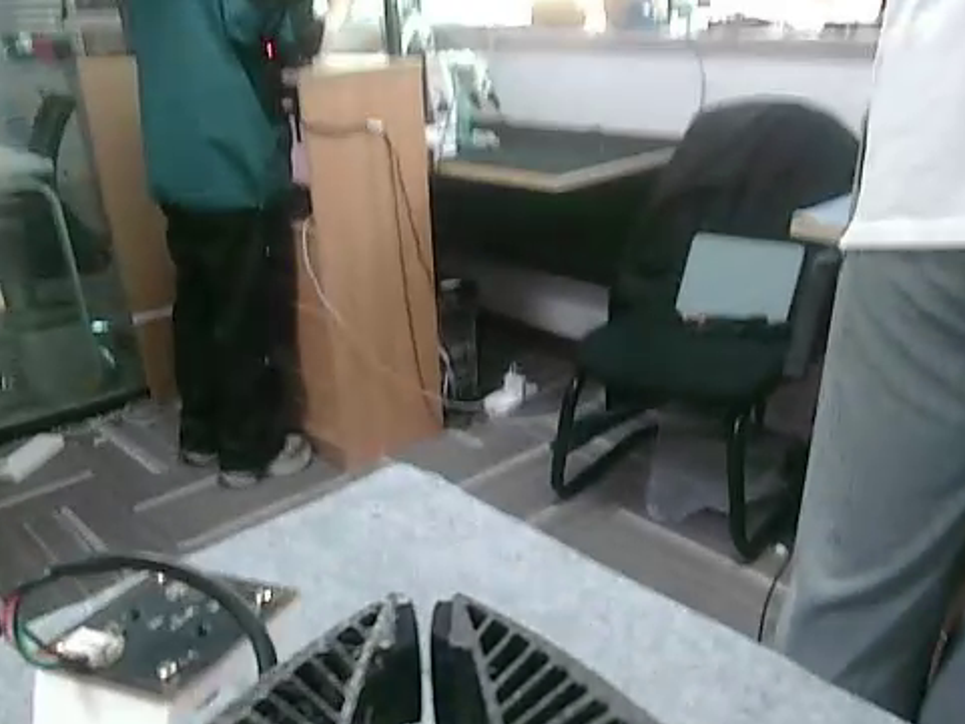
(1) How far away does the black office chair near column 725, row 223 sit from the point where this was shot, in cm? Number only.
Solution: 163.7
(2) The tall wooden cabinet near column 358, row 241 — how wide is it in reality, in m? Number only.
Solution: 0.285
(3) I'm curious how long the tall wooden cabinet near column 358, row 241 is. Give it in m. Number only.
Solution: 0.805
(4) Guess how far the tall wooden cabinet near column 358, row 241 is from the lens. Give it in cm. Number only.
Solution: 179.4
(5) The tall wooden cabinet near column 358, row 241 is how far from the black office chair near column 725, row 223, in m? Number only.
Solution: 0.699
